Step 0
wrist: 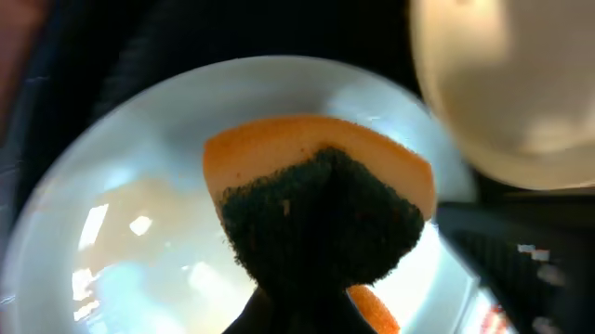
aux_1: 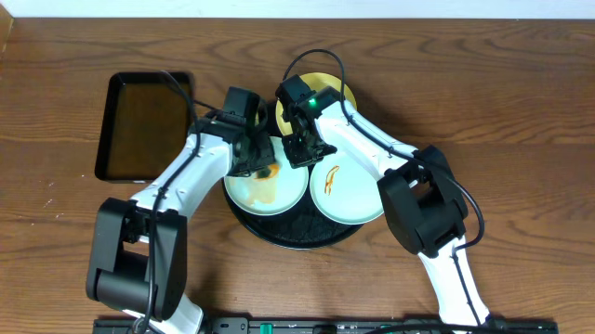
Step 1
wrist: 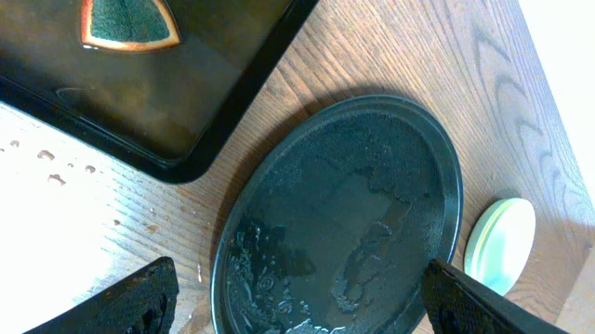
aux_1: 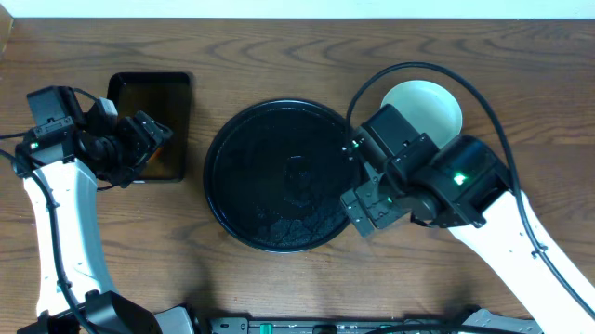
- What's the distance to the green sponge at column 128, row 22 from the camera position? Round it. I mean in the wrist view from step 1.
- The camera is 18 centimeters from the green sponge at column 128, row 22.
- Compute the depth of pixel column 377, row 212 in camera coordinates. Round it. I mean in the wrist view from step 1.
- I'd say 37 centimeters.
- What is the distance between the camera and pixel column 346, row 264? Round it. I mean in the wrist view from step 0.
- Roughly 7 centimeters.
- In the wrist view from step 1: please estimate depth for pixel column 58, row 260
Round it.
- Roughly 21 centimeters from the viewpoint.
